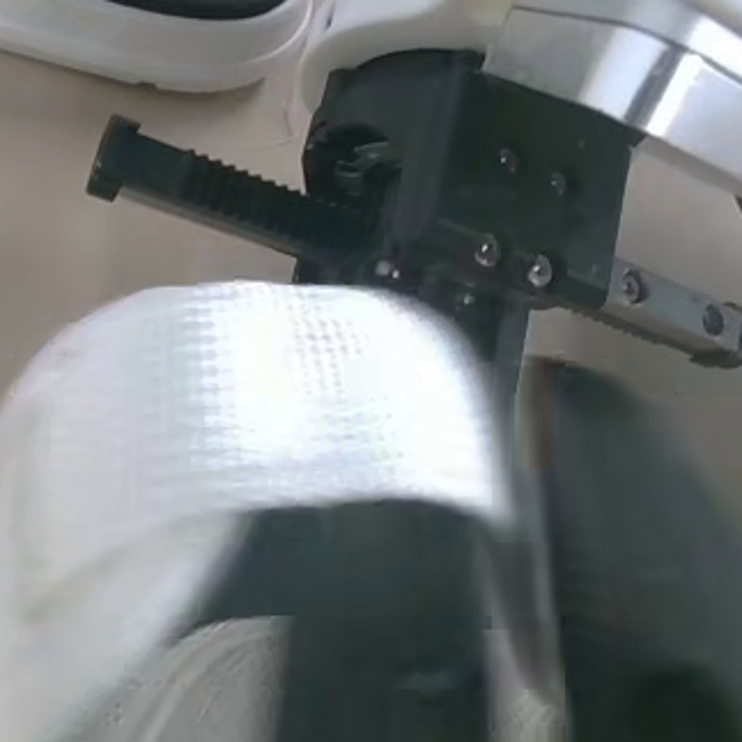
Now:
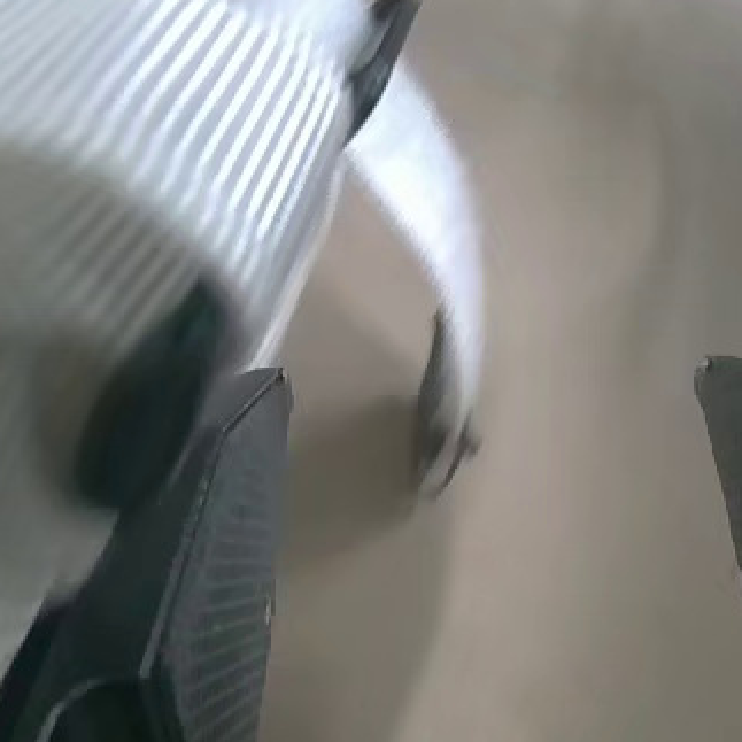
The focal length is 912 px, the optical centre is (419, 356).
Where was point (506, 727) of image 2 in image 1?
out of view
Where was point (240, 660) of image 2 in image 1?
on the gripper
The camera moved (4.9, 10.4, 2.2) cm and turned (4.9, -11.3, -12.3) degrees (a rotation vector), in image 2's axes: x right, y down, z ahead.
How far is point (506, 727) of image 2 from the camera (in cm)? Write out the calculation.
Same point in image 1: out of view, so can't triangulate
Estimated depth ~ 11.9 cm
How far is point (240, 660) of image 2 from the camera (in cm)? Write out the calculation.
Same point in image 1: it moves with the camera, so can't triangulate
Estimated depth ~ 7.4 cm
